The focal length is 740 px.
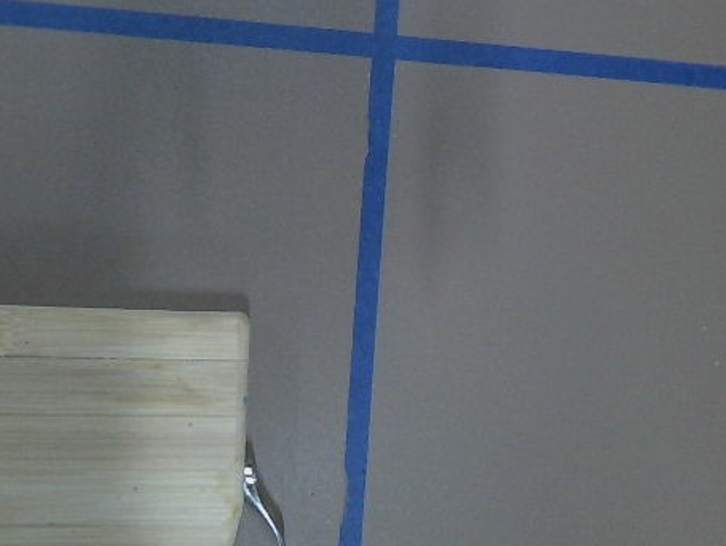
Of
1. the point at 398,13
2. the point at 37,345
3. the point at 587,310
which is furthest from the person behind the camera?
the point at 587,310

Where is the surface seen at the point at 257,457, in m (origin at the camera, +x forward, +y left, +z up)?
(0.314, 0.045, -0.079)

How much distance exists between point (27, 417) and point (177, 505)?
68mm

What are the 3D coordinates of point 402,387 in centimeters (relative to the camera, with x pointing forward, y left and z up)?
(32.3, -1.7, -5.0)

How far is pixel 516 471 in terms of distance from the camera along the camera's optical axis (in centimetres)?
33.3

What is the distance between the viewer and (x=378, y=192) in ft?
1.041

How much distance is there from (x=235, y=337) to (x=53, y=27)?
144 millimetres

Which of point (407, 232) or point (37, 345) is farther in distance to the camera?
point (407, 232)

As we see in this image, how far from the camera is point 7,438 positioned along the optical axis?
0.916 ft

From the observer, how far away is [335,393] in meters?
0.318

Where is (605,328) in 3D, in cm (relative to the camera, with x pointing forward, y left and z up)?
(33.7, -10.9, -2.5)

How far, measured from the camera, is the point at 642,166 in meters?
0.335

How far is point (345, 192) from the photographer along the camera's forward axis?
31.5cm

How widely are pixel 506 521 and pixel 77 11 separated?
11.20 inches

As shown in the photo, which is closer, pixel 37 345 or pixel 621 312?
pixel 37 345

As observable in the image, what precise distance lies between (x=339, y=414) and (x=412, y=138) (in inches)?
4.85

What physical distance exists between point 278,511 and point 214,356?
7.8cm

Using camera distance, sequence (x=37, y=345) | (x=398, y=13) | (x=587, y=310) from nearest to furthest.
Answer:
(x=37, y=345)
(x=398, y=13)
(x=587, y=310)

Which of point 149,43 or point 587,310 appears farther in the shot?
point 587,310

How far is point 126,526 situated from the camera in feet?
0.946

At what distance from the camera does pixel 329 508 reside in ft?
1.051

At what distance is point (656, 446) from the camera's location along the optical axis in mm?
344

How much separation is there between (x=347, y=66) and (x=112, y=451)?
0.604 ft
